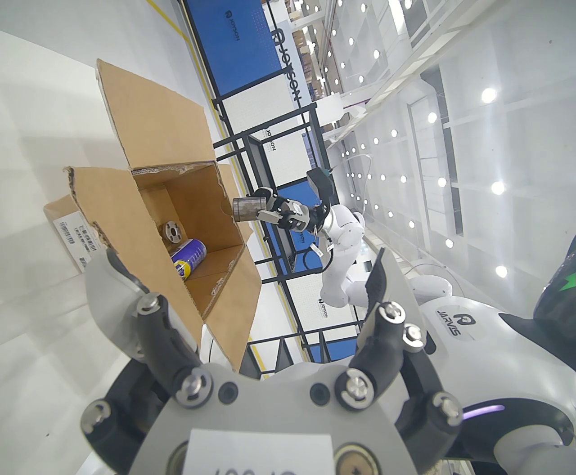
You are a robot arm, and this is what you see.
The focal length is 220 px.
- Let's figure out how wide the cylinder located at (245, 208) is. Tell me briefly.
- In reality, the cylinder located at (245, 208) is 67 mm wide.
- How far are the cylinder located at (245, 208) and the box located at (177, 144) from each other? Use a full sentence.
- The distance from the cylinder located at (245, 208) to the box located at (177, 144) is 168 mm.
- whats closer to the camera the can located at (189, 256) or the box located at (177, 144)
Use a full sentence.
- From the camera's viewpoint, the closer of the can located at (189, 256) and the box located at (177, 144) is the box.
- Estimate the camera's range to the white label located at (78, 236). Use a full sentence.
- The estimated depth of the white label located at (78, 236) from the camera is 291 mm.
